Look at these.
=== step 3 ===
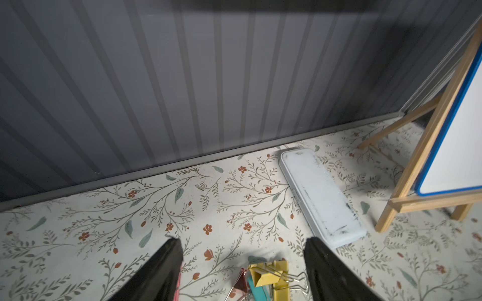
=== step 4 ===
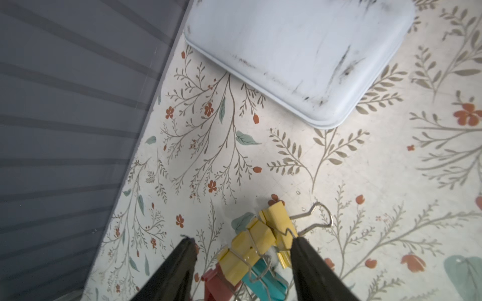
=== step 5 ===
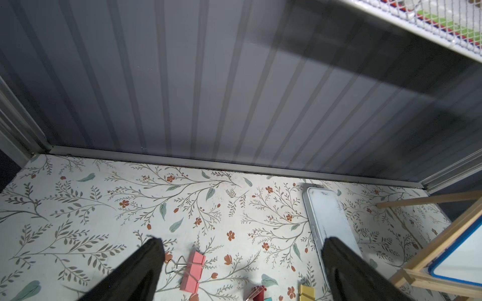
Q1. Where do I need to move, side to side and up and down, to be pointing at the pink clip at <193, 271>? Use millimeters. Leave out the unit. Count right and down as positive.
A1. -78, 201

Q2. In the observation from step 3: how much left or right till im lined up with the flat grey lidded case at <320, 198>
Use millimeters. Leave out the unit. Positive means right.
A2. 156

